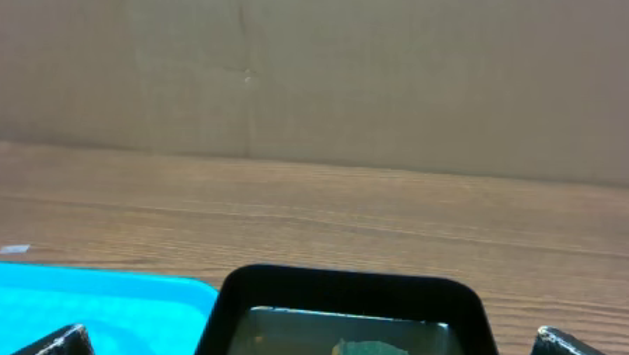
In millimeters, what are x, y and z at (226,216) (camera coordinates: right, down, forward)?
(-98, 44, 504)

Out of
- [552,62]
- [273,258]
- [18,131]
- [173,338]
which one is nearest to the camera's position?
[173,338]

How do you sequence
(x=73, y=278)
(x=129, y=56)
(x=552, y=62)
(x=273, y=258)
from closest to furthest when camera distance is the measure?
1. (x=73, y=278)
2. (x=273, y=258)
3. (x=552, y=62)
4. (x=129, y=56)

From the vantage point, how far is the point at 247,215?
50.8 centimetres

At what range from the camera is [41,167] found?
0.608 metres

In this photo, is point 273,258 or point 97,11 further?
point 97,11

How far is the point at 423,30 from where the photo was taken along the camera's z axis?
0.548 meters

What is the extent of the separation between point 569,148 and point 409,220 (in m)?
0.257

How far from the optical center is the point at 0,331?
33.3cm

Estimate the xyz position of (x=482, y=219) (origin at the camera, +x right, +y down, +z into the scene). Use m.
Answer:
(0.188, 0.047, 0.509)

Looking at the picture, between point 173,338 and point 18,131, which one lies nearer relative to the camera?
point 173,338

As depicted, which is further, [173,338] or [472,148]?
[472,148]

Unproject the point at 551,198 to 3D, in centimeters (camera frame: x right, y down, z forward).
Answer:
(29.1, 2.6, 56.0)

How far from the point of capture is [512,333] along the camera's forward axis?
1.150 ft

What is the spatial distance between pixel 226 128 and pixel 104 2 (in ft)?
0.728

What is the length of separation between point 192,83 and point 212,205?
0.189 m

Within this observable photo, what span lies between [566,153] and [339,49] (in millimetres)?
324

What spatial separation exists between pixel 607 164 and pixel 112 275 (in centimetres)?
60.0

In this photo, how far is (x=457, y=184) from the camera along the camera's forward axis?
1.938 ft

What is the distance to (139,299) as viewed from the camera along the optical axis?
37.1 centimetres

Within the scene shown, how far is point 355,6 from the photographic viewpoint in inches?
21.49

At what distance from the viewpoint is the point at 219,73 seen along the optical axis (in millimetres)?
605

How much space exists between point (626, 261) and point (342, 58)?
0.380 m
